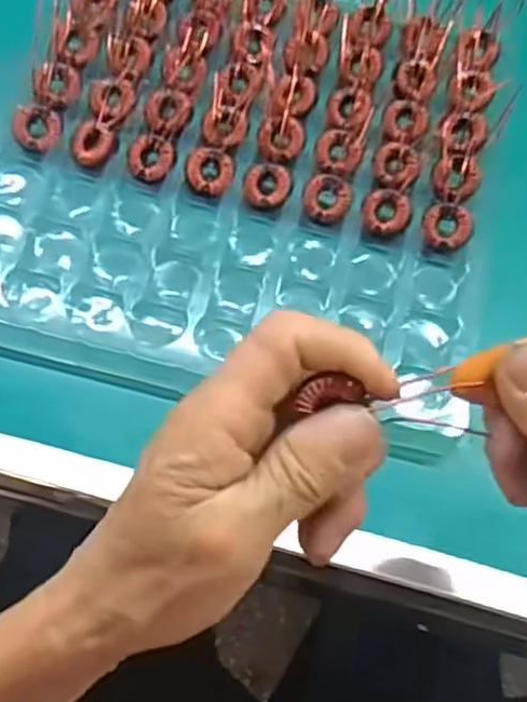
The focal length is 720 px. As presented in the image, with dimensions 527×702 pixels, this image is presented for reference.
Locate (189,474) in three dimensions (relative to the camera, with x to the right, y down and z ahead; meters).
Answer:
(-0.022, 0.037, 0.214)

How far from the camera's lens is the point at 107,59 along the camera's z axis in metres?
0.45

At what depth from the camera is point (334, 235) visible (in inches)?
16.19

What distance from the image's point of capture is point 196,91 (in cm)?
43.6

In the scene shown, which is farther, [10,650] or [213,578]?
[10,650]

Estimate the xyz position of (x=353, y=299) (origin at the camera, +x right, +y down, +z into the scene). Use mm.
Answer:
(49, -27, 400)

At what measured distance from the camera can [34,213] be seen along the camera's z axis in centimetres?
39.5

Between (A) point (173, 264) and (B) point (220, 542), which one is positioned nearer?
(B) point (220, 542)

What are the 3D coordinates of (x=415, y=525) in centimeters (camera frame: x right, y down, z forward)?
(7.4, 8.5, 35.2)

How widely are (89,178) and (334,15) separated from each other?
7.36 inches

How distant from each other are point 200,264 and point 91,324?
68 mm

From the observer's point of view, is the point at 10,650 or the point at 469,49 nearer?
the point at 10,650

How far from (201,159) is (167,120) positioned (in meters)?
0.03

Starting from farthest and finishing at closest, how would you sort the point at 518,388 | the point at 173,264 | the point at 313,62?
the point at 313,62
the point at 173,264
the point at 518,388

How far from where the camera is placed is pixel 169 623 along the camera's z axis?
219 mm

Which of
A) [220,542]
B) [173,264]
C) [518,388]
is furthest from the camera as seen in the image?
[173,264]

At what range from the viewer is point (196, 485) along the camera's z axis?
0.21 m

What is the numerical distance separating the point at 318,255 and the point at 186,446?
217 mm

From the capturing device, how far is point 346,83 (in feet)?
1.48

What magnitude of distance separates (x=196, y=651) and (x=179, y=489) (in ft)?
1.23

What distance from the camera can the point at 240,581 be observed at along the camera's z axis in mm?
215

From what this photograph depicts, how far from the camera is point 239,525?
20.8 centimetres

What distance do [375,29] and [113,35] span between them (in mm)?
161
